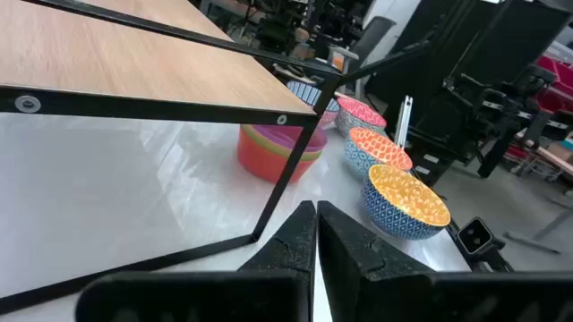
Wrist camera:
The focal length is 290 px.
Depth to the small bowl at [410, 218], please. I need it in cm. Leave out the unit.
34.1
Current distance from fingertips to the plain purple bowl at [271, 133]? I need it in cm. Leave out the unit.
24.2
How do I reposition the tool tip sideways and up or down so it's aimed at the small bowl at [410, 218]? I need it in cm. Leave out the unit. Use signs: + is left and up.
-13.2, -12.2
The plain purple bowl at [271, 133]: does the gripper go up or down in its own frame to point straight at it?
down
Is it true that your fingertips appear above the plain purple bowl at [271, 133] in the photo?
no
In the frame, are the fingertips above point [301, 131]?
no
